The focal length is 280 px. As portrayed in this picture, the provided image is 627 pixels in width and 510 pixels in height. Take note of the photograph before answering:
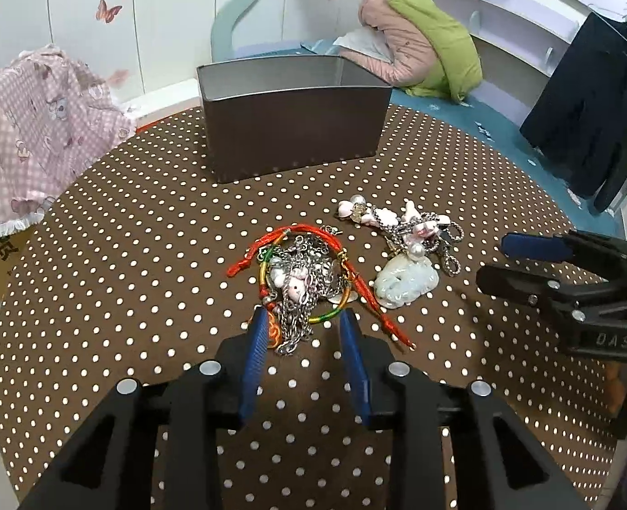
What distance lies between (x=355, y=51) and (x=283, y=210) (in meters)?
1.365

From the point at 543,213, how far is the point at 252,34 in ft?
5.004

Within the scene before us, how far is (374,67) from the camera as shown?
3.540 ft

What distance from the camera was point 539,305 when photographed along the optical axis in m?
0.109

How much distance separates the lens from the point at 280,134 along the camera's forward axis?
182mm

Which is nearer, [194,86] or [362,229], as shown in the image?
[362,229]

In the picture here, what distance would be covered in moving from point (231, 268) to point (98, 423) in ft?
0.376

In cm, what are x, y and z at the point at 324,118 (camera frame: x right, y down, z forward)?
(0.8, -9.8, 18.5)

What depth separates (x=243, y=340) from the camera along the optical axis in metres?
0.091

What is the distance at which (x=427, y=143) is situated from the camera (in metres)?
0.265

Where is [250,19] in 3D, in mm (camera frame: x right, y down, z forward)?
(-313, -1203, 1026)

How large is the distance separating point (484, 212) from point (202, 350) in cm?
23.7

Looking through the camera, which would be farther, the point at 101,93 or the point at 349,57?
the point at 349,57

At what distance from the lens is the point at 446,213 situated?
0.202m

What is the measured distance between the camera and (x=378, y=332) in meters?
0.142

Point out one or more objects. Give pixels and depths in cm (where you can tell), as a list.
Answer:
- silver chain [299,317]
- rainbow thread bangle [332,313]
- open dark grey tin box [295,124]: 18.0 cm
- brown polka-dot desk [167,248]: 15.9 cm
- small pink-faced charm [297,289]: 13.8 cm

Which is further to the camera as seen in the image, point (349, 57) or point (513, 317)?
point (349, 57)

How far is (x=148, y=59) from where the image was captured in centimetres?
89.4
